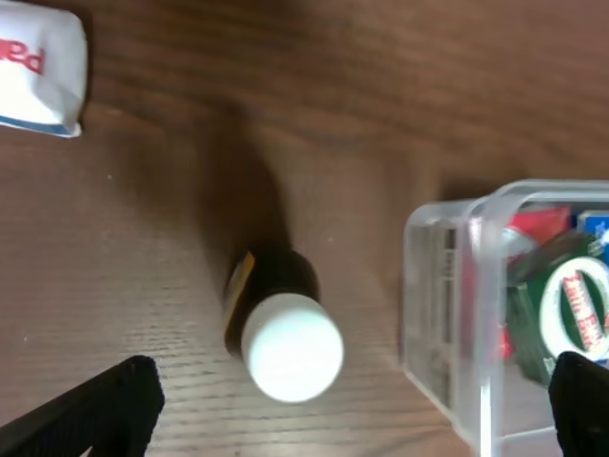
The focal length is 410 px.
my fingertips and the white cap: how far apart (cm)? roughly 2.9 cm
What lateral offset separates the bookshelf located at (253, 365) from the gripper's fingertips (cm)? not visible
